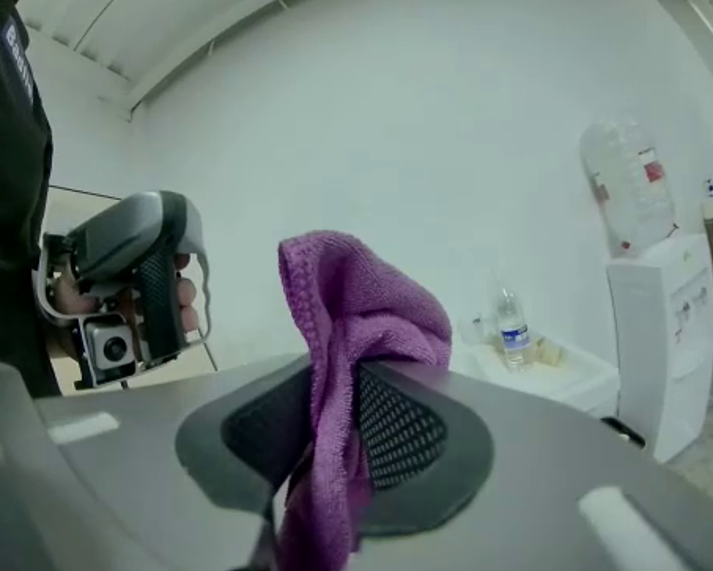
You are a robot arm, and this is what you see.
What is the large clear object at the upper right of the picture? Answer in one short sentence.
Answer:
It is a large water cooler bottle.
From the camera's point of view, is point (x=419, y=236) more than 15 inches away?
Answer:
yes
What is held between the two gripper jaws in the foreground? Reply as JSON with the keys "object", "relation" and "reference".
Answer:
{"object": "cloth", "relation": "between", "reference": "gripper jaws"}
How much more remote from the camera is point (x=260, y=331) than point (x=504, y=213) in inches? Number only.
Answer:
12.9
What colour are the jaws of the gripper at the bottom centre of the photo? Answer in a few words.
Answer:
Dark grey and black
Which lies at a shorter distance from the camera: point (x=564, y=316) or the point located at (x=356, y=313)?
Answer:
point located at (x=356, y=313)
